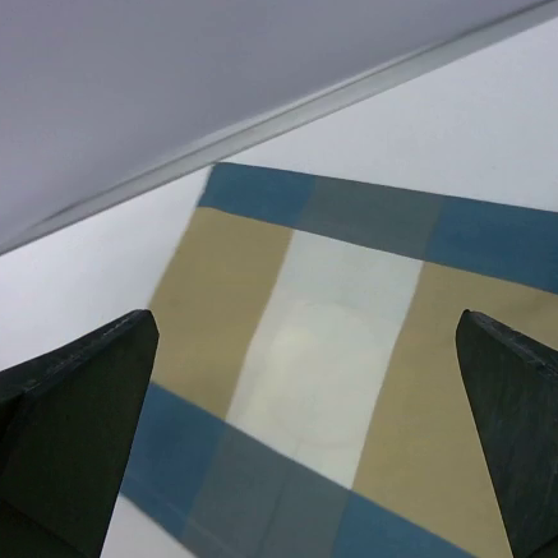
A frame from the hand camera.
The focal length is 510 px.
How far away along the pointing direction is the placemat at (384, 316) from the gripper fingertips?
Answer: In the pointing direction, the distance still to close between the jaws and the placemat at (384, 316) is 6.3 in.
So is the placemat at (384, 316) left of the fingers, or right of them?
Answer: Relative to the gripper, the placemat at (384, 316) is on the right.
